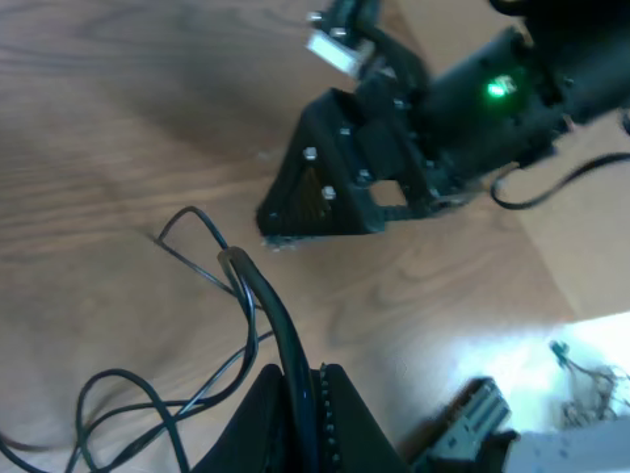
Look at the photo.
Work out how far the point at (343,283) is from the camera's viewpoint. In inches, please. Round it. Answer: approximately 23 in
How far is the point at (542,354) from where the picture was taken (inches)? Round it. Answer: approximately 31 in
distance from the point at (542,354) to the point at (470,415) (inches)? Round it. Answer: approximately 11 in
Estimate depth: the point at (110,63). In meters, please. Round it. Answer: approximately 0.49 m
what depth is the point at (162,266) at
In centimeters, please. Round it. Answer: approximately 44 cm
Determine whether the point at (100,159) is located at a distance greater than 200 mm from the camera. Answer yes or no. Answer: yes
